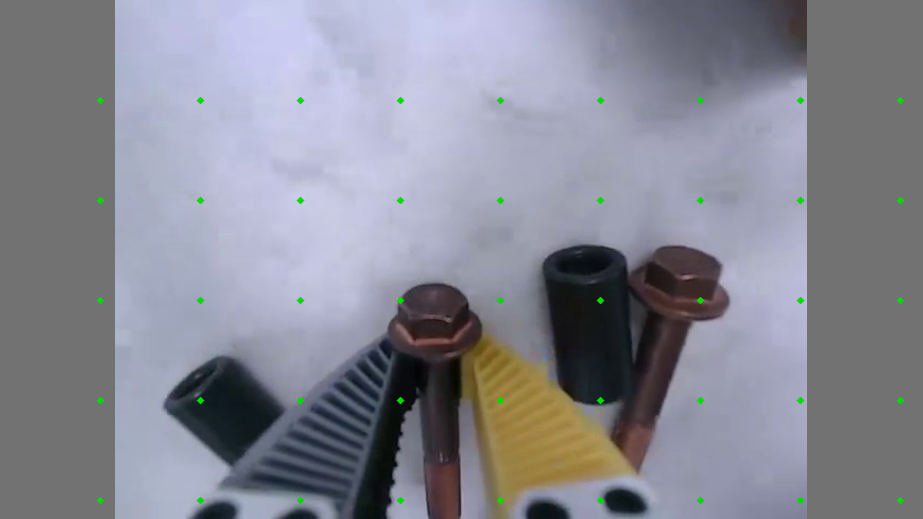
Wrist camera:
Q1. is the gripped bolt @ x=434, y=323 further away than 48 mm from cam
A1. Yep.

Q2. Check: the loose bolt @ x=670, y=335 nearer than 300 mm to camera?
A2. Yep.

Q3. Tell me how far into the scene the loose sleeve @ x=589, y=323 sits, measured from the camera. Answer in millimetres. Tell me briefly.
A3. About 106 mm from the camera.

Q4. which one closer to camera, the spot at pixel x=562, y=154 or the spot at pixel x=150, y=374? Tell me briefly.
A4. The spot at pixel x=562, y=154, by the look of it.

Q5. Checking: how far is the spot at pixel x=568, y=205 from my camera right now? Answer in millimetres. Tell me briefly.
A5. 108 mm, roughly.

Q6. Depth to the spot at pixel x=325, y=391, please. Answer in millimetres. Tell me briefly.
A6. That's 100 mm.

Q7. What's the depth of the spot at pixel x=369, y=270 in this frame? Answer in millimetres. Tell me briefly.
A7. Approximately 116 mm.

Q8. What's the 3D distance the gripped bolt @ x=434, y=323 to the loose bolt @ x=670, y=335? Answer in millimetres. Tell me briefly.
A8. I get 56 mm.

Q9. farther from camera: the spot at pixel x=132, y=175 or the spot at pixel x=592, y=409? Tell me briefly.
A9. The spot at pixel x=592, y=409, I'd say.

